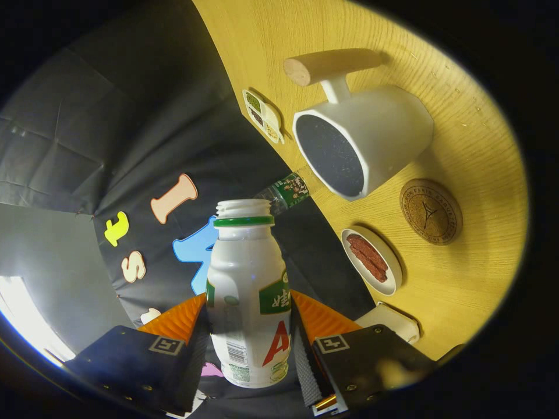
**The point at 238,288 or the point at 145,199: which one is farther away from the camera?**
The point at 145,199 is further.

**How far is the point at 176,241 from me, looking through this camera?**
79.6 centimetres.

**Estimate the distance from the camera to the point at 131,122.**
Depth: 60.3 centimetres.

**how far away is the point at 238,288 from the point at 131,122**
The distance is about 98.7 centimetres.

